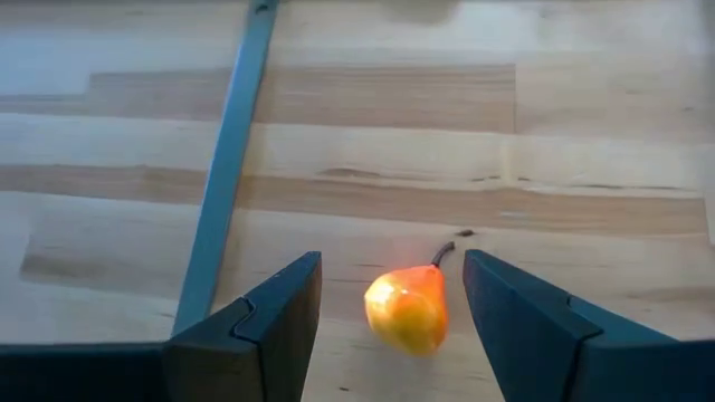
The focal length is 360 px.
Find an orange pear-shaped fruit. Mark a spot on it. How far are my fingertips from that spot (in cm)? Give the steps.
Where the fingertips would meet: pixel (399, 262), depth: about 10.9 cm
Orange pear-shaped fruit: pixel (406, 308), depth: about 12.2 cm
Forward = object depth - fingertip depth = 12.2 - 10.9 = 1.3 cm
Right of the fingertips: about 0.3 cm
Down from the fingertips: about 1.8 cm
Straight-line distance = sqrt(forward^2 + right^2 + down^2) = sqrt(1.3^2 + 0.3^2 + 1.8^2) = 2.2 cm
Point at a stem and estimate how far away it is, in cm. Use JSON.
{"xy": [448, 247], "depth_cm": 14.9}
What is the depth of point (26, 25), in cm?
21.0
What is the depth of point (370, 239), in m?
0.153
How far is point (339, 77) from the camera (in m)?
0.176
